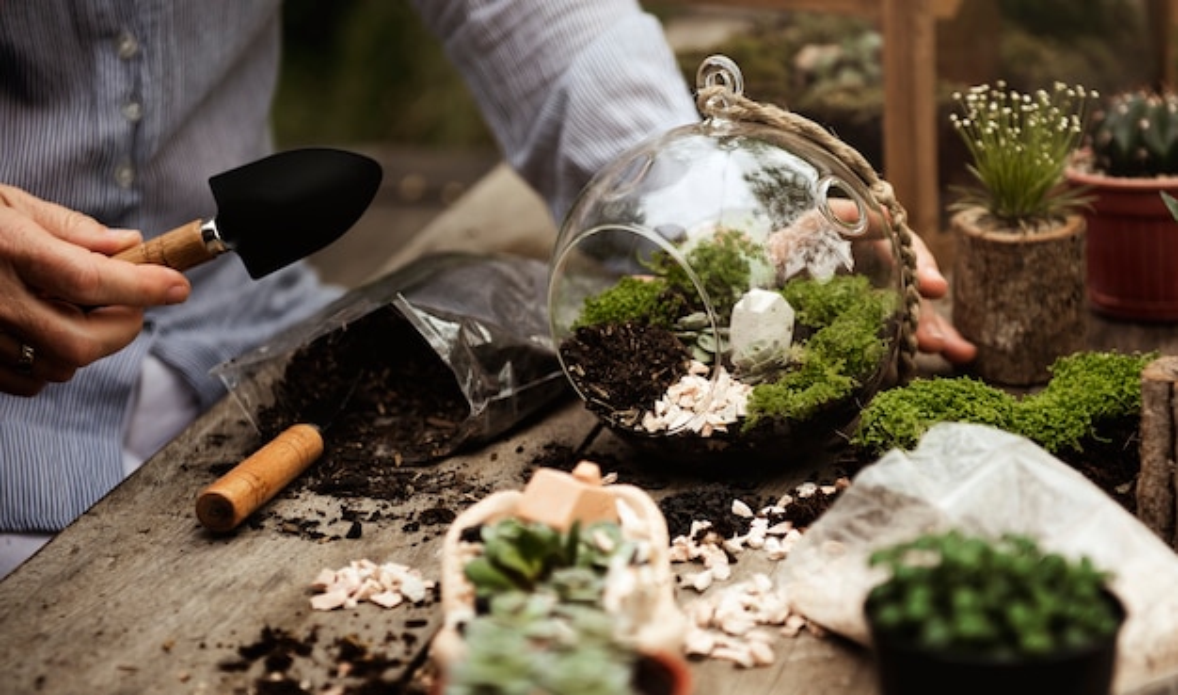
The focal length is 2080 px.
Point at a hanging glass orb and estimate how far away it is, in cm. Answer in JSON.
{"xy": [725, 290], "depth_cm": 105.1}
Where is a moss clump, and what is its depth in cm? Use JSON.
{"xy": [1024, 417], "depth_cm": 104.6}
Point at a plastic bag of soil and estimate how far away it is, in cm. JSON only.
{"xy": [411, 362], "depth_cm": 121.5}
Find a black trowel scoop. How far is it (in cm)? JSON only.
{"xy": [271, 211], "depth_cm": 106.9}
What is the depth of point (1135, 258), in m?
1.25
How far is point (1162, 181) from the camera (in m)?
1.23
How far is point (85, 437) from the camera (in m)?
1.25
